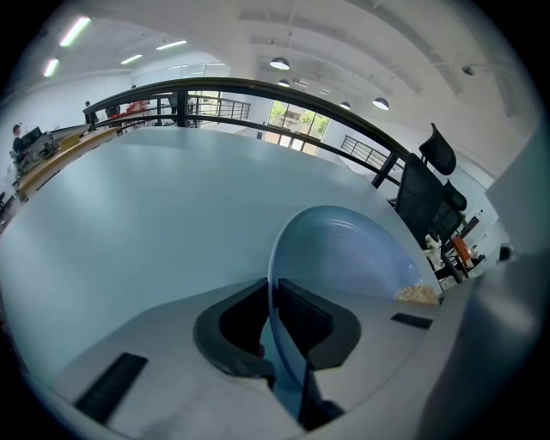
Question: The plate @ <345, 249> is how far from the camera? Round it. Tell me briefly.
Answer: Depth: 6 inches.

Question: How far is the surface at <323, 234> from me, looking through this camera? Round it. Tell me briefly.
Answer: Depth: 6 inches.

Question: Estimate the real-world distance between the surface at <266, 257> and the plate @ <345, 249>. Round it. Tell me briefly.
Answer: That's roughly 4 inches.

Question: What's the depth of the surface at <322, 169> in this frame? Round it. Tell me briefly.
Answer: Looks like 16 inches.

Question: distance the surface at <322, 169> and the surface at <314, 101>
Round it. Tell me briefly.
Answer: About 17 inches.

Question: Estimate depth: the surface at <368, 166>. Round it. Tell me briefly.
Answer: 28 inches.

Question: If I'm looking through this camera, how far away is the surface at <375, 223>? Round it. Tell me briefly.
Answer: Close to 7 inches.

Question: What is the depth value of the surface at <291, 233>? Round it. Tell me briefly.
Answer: The camera is 6 inches from the surface at <291, 233>.

